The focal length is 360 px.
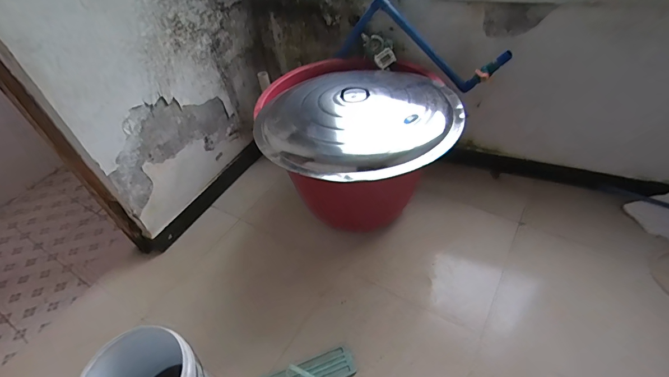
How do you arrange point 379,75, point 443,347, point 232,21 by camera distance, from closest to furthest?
1. point 443,347
2. point 379,75
3. point 232,21

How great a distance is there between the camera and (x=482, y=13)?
135.4 cm

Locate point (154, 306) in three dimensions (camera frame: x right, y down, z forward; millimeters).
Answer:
(-817, 532, 1614)

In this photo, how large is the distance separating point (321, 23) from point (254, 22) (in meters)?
0.350

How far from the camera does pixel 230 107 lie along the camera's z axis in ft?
5.822

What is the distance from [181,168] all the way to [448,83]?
120.8 cm

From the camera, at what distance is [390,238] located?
161.4cm

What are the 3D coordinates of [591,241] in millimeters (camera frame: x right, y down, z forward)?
(1031, 212, 1425)

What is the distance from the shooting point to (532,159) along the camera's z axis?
165.3 cm

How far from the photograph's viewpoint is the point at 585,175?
1.554m

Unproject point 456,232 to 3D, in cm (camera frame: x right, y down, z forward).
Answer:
(56.5, 20.4, 165.0)

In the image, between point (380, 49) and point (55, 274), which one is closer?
point (380, 49)

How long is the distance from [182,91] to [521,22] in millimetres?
1382

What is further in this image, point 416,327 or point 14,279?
point 14,279

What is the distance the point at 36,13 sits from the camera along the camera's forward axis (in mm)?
1008

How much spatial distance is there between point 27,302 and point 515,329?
2087mm

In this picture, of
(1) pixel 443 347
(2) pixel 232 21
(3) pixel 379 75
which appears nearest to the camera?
(1) pixel 443 347

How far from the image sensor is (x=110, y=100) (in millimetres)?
1262

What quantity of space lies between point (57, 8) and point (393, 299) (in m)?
1.457

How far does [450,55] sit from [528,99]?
14.88 inches

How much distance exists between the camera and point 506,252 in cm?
156.2

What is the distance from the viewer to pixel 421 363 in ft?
4.113

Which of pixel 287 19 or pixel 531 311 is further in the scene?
pixel 287 19
